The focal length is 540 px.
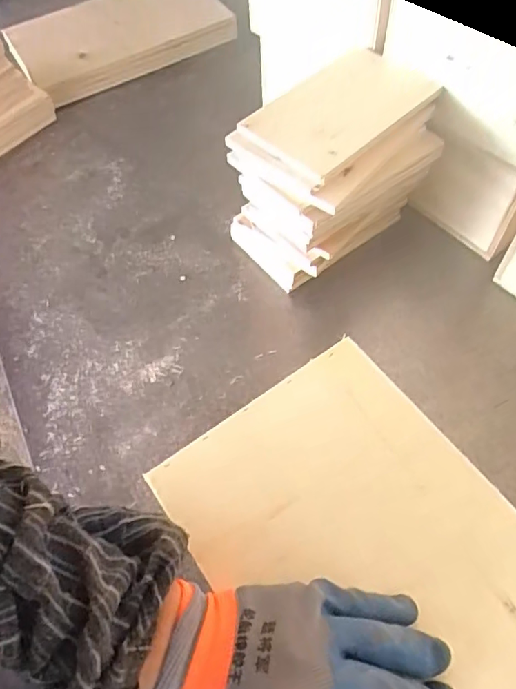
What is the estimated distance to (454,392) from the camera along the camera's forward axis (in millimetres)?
570

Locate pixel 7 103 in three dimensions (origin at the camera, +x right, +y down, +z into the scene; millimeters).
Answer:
(-360, -345, 775)

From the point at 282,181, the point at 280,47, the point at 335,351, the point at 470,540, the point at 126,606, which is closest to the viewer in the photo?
the point at 126,606

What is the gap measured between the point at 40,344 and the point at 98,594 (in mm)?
407

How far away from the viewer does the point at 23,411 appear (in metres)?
0.60

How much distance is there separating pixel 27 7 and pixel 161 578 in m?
1.01

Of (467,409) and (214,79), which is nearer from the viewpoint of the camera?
(467,409)

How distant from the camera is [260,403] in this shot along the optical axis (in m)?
0.43

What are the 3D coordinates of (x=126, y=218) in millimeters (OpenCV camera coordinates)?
(-176, -168, 722)

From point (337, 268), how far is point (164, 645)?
1.553ft

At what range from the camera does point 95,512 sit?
37.0cm

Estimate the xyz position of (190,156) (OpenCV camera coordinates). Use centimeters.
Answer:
(-9.8, -27.3, 78.3)

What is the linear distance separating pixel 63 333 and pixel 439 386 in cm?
42.9

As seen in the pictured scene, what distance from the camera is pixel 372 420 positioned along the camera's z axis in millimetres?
424

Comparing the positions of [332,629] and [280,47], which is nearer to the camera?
[332,629]

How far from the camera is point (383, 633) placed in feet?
1.04

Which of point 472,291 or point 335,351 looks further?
point 472,291

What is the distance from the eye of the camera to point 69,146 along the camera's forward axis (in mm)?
837

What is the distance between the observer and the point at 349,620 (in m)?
0.32

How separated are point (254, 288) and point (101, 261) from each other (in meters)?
0.20

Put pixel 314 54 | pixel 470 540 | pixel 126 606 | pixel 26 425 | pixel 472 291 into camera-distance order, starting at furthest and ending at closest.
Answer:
pixel 314 54
pixel 472 291
pixel 26 425
pixel 470 540
pixel 126 606

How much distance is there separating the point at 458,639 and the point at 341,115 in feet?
1.64

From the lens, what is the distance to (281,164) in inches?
20.30
